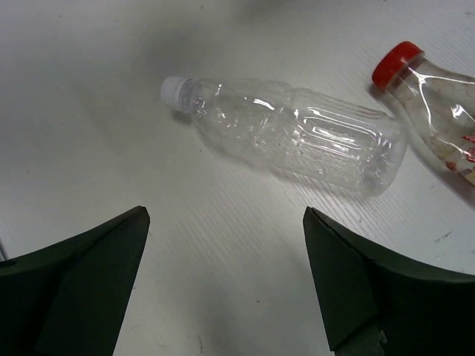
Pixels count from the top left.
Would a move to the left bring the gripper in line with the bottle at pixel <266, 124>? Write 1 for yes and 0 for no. 0
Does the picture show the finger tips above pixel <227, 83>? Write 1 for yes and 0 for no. 0
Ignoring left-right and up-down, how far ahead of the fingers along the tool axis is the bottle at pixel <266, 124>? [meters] 0.139 m
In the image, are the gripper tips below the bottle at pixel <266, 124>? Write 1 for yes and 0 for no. 1
